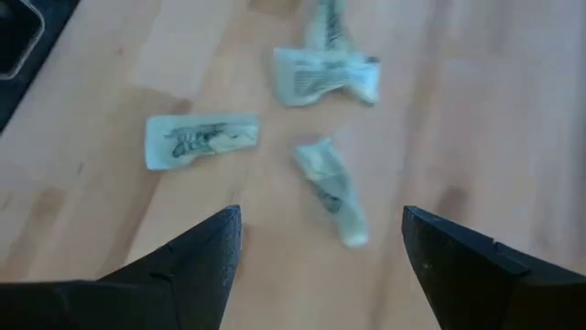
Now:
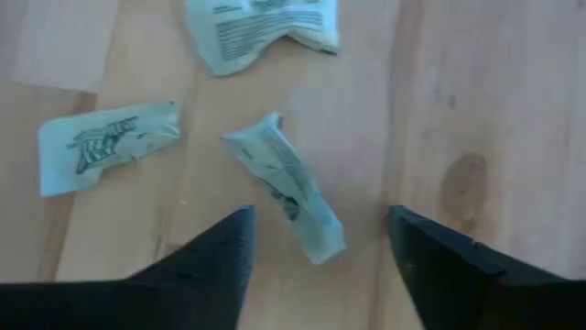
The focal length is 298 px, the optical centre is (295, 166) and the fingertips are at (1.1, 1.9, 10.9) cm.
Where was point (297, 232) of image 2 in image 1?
[335, 222]
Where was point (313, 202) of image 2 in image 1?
[350, 201]
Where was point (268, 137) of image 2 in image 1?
[326, 152]
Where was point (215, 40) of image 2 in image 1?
[292, 82]
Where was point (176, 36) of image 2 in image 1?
[258, 73]
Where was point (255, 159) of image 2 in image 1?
[312, 167]
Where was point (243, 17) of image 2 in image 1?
[313, 71]
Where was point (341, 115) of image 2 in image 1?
[371, 147]
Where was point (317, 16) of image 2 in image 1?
[364, 79]
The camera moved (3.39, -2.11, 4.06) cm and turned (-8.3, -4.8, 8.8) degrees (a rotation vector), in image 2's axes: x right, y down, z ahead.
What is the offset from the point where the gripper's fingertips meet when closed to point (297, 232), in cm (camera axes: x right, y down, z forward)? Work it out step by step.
Same point in image 1: (335, 222)
Lens distortion: small
Without the rotation = (335, 222) rotated by (8.3, 4.8, -8.8) degrees = (365, 170)
Parallax in x = 365 - 297 = 68 px
Pixels from centre = 365 - 295 = 70 px
Depth = (focal length × move right - pixels from centre × move ahead) / parallax = (298 × 3.39 - 70 × 4.06) / 68 = (1010.22 - 284.2) / 68 = 726.02 / 68 = 10.7 cm
Right of the camera = (x - centre x) × depth / focal length = (297 - 295) × 10.7 / 298 = 0.1 cm
Down from the camera = (y - centre y) × depth / focal length = (232 - 166) × 10.7 / 298 = 2.4 cm
Offset = (right, down, depth) - fingertips = (0.1, 2.4, 10.7) - (1.1, 1.9, 10.9) = (-1.0, 0.5, -0.2) cm
Between the fingers? yes
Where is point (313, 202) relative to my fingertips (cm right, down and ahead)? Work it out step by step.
Same point in image 1: (350, 201)
Lens distortion: small
Without the rotation = (350, 201) rotated by (8.3, 4.8, -8.8) degrees = (377, 147)
Parallax in x = 377 - 313 = 64 px
Pixels from centre = 377 - 295 = 82 px
Depth = (focal length × move right - pixels from centre × move ahead) / parallax = (298 × 3.39 - 82 × 4.06) / 64 = (1010.22 - 332.92) / 64 = 677.3 / 64 = 10.6 cm
Right of the camera = (x - centre x) × depth / focal length = (313 - 295) × 10.6 / 298 = 0.6 cm
Down from the camera = (y - centre y) × depth / focal length = (202 - 166) × 10.6 / 298 = 1.3 cm
Offset = (right, down, depth) - fingertips = (0.6, 1.3, 10.6) - (1.1, 1.9, 10.9) = (-0.5, -0.6, -0.3) cm
Between the fingers? yes
